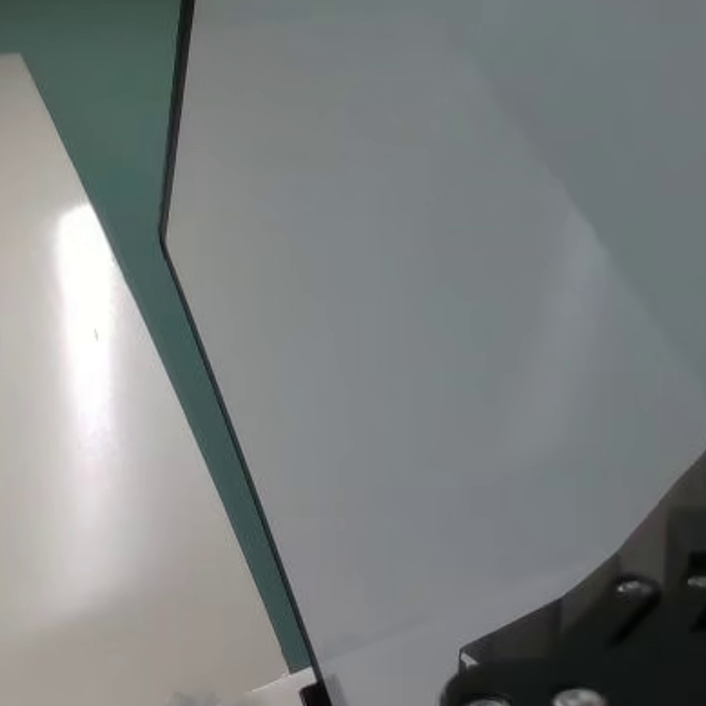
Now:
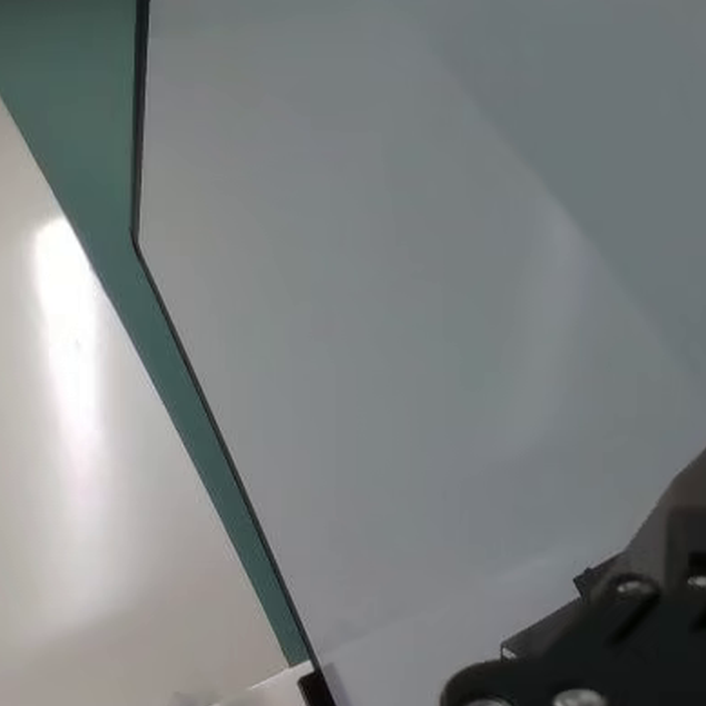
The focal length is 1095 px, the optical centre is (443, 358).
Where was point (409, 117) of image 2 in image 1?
[449, 143]
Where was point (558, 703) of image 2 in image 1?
on the gripper
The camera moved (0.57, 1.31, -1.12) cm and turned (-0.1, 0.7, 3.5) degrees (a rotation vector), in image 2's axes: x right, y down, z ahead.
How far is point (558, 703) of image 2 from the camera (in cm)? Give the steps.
Match in image 1: it moves with the camera, so can't triangulate
Depth ≈ 11.5 cm
